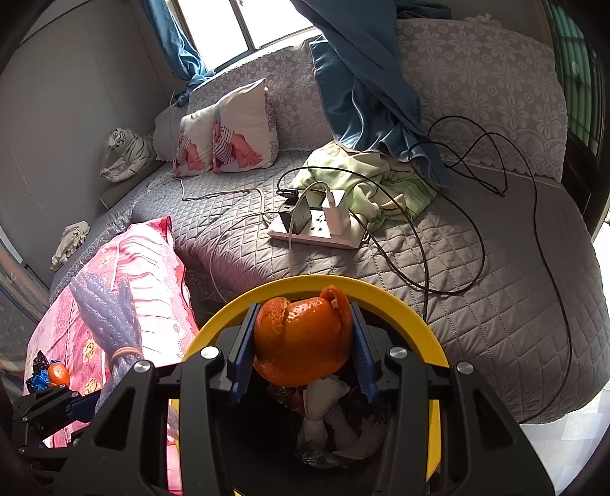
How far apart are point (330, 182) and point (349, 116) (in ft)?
0.925

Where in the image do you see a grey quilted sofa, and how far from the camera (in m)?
(496,305), 0.244 m

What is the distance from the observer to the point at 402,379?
64mm

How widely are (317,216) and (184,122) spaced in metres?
1.187

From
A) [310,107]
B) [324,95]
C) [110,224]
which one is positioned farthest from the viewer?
[110,224]

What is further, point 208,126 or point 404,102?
point 208,126

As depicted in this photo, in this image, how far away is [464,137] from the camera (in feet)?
1.669

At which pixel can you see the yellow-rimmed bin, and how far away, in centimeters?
(404, 305), 19.8 centimeters

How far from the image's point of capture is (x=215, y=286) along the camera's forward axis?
1.841 feet

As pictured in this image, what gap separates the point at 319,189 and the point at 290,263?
182 mm

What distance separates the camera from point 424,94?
51.3 centimetres

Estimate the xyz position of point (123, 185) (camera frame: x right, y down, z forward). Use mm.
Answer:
(-1641, -568, 1595)

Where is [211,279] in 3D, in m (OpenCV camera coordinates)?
(-0.262, 0.089, 0.617)

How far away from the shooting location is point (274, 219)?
518 mm

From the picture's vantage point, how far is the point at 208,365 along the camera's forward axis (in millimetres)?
70

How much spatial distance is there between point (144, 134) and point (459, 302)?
273.9 cm

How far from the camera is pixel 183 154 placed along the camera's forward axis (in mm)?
1104

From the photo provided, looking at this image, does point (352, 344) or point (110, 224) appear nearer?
point (352, 344)

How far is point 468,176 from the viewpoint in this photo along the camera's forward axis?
481 mm

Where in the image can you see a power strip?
(320, 229)
